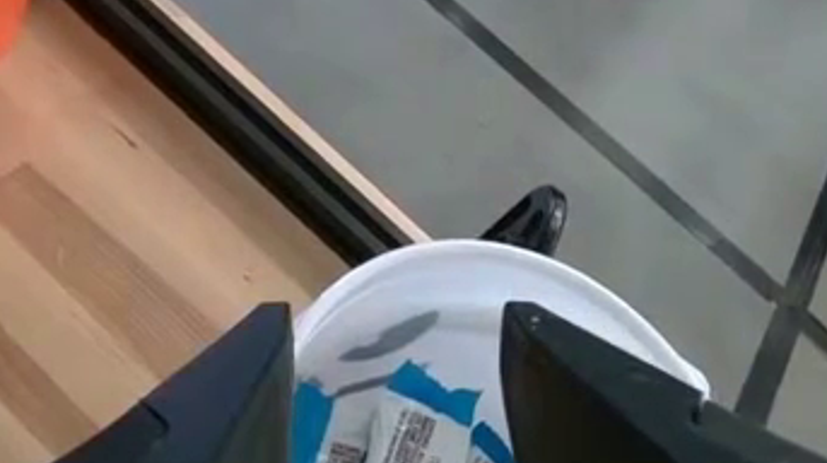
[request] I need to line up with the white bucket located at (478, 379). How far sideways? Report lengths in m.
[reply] 0.036 to the right
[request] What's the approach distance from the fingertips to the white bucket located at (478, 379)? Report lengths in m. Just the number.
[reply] 0.129
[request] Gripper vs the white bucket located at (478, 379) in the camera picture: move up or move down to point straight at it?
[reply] down
